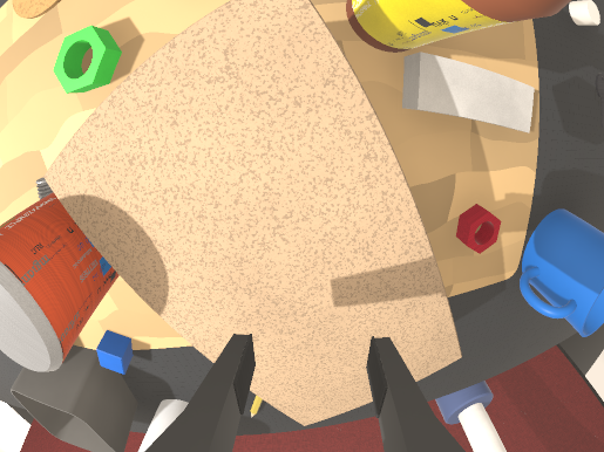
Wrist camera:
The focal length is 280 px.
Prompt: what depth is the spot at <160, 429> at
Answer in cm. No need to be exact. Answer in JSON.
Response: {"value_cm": 23}

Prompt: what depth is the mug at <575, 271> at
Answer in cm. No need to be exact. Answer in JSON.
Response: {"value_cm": 16}

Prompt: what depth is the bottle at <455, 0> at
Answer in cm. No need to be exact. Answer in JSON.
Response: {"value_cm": 6}

